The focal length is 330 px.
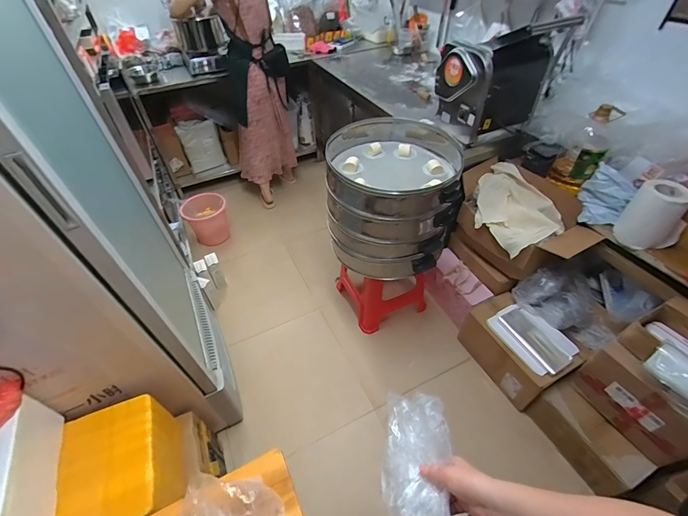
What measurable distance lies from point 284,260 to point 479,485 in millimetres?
1822

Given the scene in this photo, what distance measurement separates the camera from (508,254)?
4.611ft

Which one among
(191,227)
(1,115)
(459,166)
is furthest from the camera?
(191,227)

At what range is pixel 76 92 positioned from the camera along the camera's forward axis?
3.105ft

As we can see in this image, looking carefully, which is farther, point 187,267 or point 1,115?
point 187,267

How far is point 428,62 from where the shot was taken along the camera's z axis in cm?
226.5

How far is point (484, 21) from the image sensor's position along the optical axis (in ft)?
6.144

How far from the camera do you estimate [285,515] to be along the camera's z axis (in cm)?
60.9

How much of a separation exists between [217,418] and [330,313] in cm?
76.7

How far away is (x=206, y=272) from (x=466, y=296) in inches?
54.35

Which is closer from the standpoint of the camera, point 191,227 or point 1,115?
point 1,115

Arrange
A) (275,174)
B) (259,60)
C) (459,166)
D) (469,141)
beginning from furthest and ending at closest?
1. (275,174)
2. (259,60)
3. (469,141)
4. (459,166)

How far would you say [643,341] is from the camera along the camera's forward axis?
1.038 meters

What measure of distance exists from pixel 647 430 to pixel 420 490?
1.032 m

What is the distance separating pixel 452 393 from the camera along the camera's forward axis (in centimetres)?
155.2

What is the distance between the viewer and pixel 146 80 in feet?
6.836

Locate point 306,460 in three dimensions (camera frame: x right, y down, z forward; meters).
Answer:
(-0.146, 0.782, 1.287)

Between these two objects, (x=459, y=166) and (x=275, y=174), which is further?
(x=275, y=174)

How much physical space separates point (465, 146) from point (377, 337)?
1.010m

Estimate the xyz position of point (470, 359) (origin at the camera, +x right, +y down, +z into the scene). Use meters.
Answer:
(0.619, 0.496, 1.634)

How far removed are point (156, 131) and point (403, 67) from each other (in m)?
1.748

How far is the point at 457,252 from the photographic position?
1841mm

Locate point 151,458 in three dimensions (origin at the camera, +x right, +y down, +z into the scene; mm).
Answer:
(-493, 513, 853)
